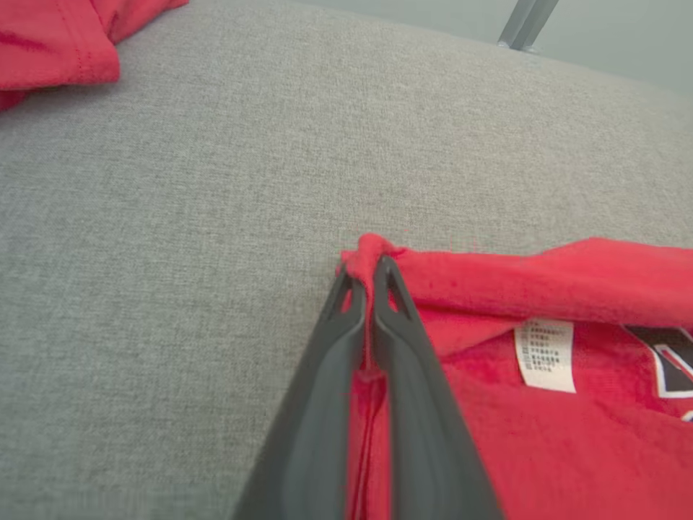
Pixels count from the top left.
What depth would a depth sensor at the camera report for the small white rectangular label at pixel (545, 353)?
14.9 cm
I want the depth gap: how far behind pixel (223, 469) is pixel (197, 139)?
6.0 cm
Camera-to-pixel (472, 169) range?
19.7 cm
